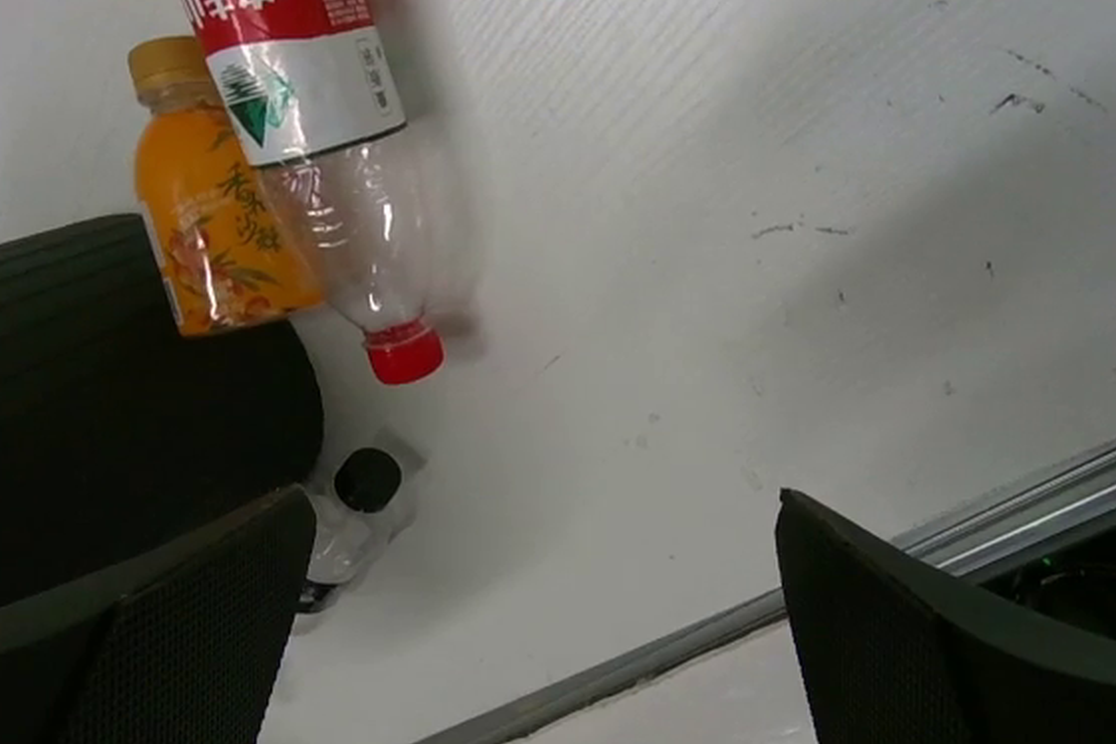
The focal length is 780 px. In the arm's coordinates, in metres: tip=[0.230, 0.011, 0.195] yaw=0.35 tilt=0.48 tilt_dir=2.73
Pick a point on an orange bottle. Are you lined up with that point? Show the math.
Orange bottle: at (231, 271)
Going straight down, the gripper lands at: (732, 218)
Offset right in the image ≈ -0.184 m
Offset up in the image ≈ -0.024 m
Image right, in the arm's axes = (cos(yaw), sin(yaw)) = (cos(0.35), sin(0.35)) = (0.939, 0.343)
Image up, in the arm's axes = (-sin(yaw), cos(yaw)) = (-0.343, 0.939)
Move = offset right · image right + offset up · image up = -0.184 · (0.939, 0.343) + (-0.024) · (-0.343, 0.939) = (-0.165, -0.086) m
Target = tip + move = (0.230, 0.011) + (-0.165, -0.086) = (0.065, -0.075) m
Distance to move = √((-0.165)² + (-0.086)²) = 0.186 m
Lined up (within 0.02 m)? 0.186 ≥ 0.02, so no
